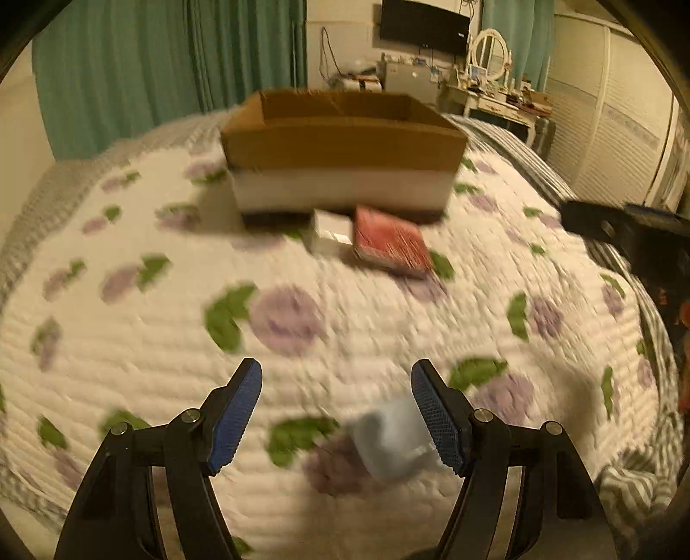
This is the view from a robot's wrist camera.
How far from the camera would you say the point at (338, 353) is?
[A] 298 mm [B] 574 mm [C] 155 mm
Answer: C
Depth comparison between the point at (118, 226) and the point at (282, 305): which is farther?
[A] the point at (118, 226) [B] the point at (282, 305)
Answer: A
How far away from the viewer does the point at (428, 239) sit?
[A] 239 mm [B] 134 mm [C] 75 mm
Answer: A
Identify whichever of the point at (260, 436) and the point at (352, 182) lies farther from the camera.
[A] the point at (352, 182) [B] the point at (260, 436)
Answer: A
